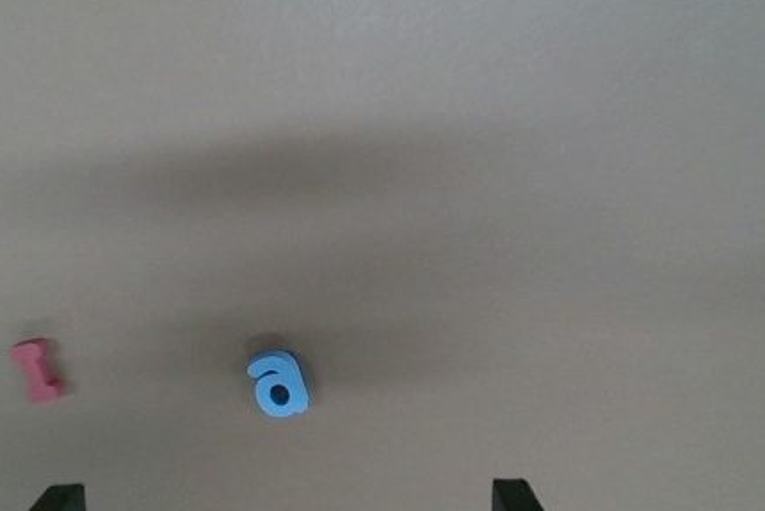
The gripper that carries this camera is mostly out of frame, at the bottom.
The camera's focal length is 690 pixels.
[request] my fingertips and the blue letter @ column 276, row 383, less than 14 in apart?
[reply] yes
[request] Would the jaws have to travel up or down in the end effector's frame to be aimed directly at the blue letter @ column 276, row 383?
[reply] down
